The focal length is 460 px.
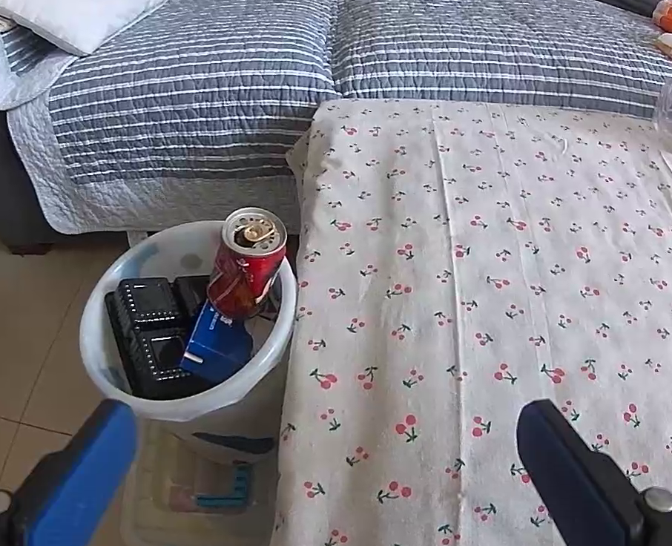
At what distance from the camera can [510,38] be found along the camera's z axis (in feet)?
1.870

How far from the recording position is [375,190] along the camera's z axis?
43.4 centimetres

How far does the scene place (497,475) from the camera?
23.6 centimetres

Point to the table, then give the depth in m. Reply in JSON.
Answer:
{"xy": [568, 285], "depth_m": 0.335}

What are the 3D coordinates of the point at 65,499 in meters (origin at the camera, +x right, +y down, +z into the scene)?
(-0.051, 0.043, 0.068)

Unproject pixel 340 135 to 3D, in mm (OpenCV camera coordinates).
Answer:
(6, -153, 492)

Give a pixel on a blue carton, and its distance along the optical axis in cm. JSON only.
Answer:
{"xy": [216, 344], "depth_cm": 34.5}

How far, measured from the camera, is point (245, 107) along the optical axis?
0.579m

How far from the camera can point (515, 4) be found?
0.719 metres

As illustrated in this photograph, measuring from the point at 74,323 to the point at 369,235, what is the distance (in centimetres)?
62.9

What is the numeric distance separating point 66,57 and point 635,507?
84.2cm

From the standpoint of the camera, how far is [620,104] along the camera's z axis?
523mm

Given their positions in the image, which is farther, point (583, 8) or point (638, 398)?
point (583, 8)

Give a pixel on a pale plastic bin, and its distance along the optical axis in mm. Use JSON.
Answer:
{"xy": [101, 329], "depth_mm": 358}

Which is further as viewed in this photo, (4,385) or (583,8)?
(583,8)

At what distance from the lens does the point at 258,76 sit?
560 millimetres

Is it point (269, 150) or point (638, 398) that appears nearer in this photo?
point (638, 398)

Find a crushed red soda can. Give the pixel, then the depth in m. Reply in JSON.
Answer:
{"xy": [247, 270], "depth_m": 0.327}

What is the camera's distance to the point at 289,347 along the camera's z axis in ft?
1.067

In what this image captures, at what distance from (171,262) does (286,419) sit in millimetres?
216

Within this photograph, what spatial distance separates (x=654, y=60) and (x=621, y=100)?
0.133 meters
